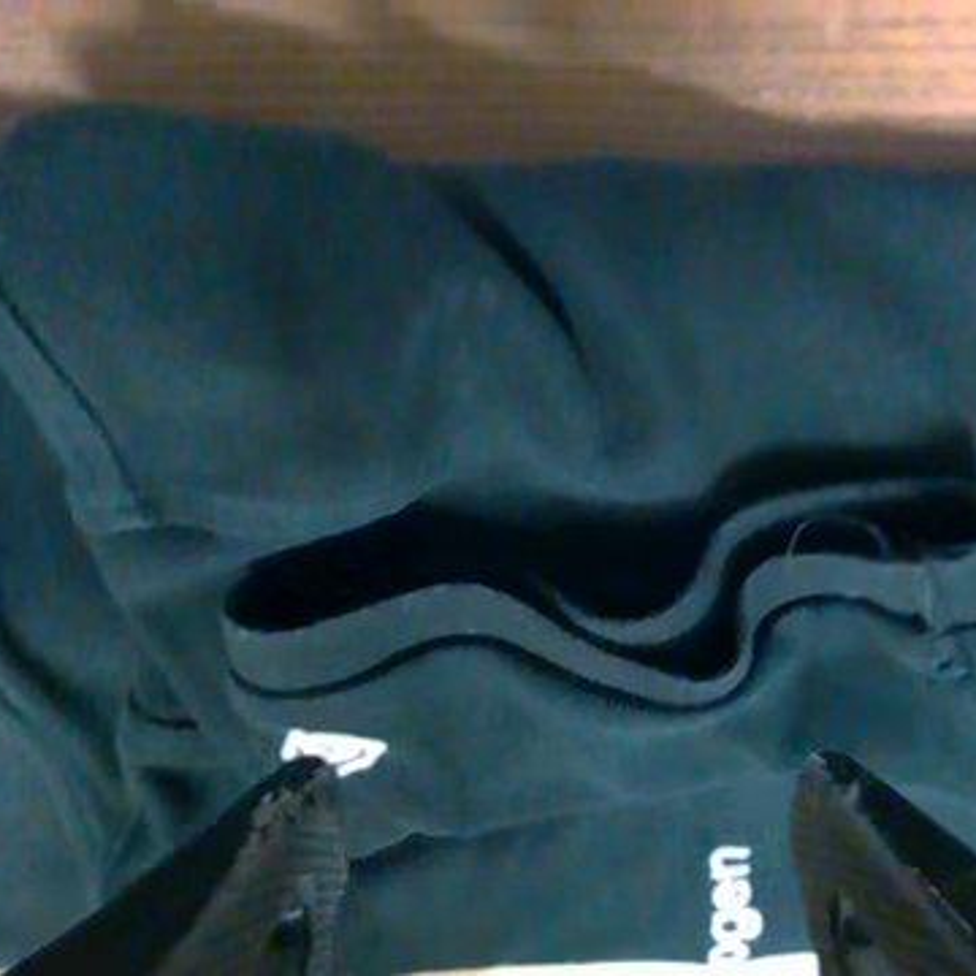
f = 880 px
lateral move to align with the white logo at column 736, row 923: 41 millimetres to the right
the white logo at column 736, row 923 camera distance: 211 millimetres
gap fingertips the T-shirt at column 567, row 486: 70 millimetres
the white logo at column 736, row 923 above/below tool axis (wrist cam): 115 millimetres down
